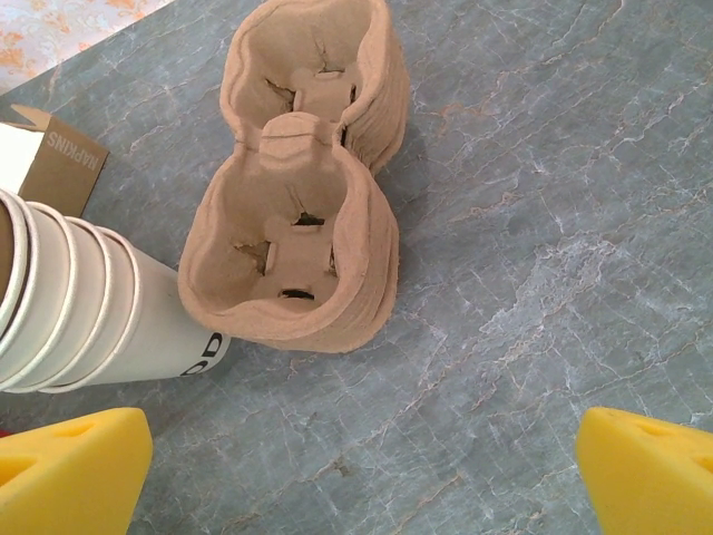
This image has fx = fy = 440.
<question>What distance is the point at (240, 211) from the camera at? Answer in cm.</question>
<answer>25.0 cm</answer>
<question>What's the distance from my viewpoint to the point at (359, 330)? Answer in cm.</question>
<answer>22.6 cm</answer>
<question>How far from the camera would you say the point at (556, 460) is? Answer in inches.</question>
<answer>9.5 in</answer>
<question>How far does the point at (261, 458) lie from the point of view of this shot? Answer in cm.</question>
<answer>28.8 cm</answer>
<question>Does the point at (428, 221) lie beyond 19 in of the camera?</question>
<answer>No</answer>
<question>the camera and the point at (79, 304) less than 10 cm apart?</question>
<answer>No</answer>
